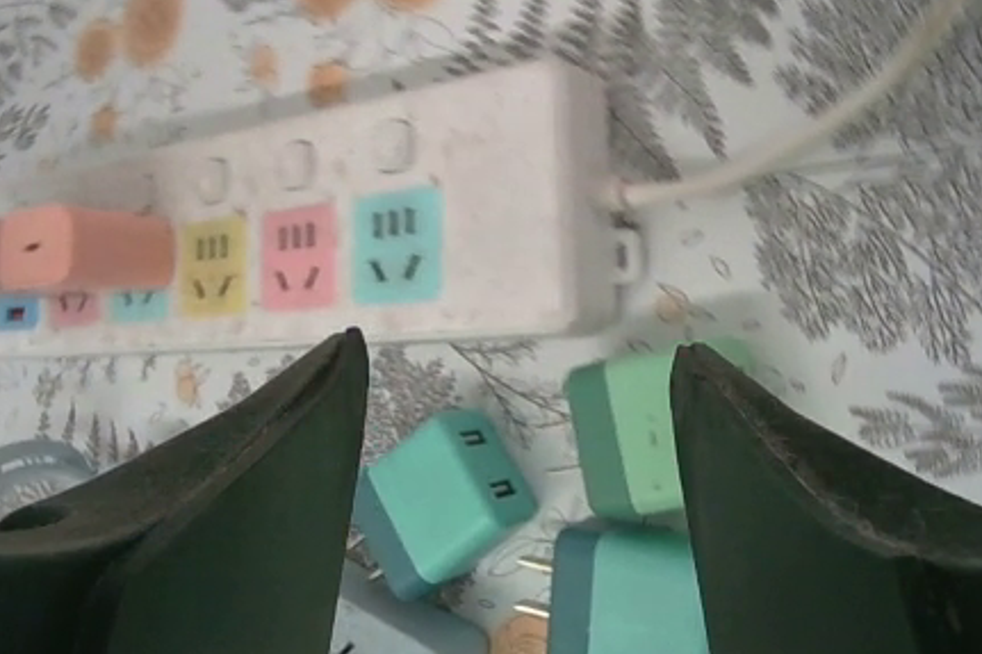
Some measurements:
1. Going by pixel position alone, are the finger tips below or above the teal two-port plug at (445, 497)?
above
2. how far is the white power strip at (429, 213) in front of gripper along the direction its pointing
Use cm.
9.9 centimeters
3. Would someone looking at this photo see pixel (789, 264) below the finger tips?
no
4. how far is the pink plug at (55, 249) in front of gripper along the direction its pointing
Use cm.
10.8 centimeters
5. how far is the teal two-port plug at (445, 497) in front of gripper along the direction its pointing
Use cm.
3.1 centimeters
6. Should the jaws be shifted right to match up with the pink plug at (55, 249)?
no
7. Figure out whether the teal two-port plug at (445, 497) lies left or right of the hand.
left
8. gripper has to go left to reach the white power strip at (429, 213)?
yes
